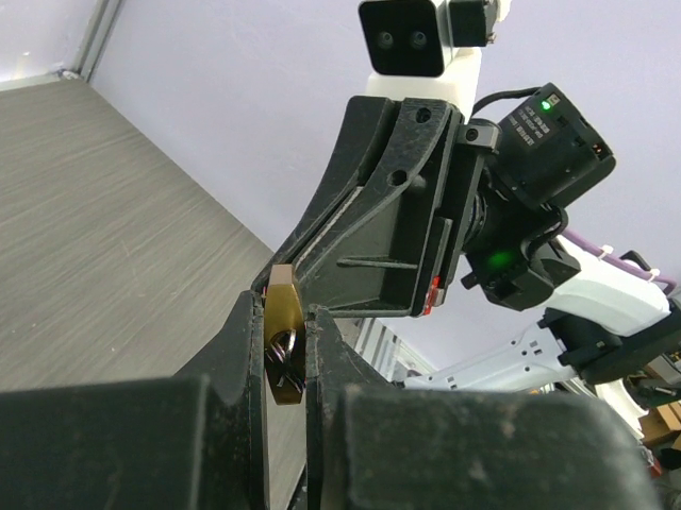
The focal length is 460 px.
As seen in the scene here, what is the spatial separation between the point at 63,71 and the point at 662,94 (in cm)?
95.1

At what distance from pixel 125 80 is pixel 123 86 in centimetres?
1.3

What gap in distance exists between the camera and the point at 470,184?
0.226 metres

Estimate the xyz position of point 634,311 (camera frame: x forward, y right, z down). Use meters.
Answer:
(0.450, 0.274, 0.053)

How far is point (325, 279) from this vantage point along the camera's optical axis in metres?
0.186

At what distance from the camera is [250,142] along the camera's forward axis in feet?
2.720

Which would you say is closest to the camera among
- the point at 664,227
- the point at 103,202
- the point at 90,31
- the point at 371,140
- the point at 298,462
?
the point at 371,140

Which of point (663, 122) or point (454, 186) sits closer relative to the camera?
point (454, 186)

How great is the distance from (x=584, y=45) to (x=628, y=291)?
1.300 ft

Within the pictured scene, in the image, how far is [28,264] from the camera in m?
0.529

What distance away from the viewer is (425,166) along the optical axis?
8.52 inches

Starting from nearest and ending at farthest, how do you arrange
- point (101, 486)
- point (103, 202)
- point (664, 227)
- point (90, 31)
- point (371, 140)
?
point (101, 486), point (371, 140), point (103, 202), point (664, 227), point (90, 31)

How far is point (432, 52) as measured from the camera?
0.226 metres

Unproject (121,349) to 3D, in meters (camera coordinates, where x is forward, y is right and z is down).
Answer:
(0.545, -0.270, 0.117)

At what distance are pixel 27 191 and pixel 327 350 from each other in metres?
0.653

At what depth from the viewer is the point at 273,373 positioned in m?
0.122

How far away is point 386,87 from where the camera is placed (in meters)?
0.249

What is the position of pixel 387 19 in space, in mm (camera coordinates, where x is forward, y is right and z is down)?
(223, 22, -114)

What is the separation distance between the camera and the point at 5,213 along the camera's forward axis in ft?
1.800

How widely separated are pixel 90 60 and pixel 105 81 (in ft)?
0.142

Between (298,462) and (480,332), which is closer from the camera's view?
(298,462)

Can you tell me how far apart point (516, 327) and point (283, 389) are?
826 millimetres
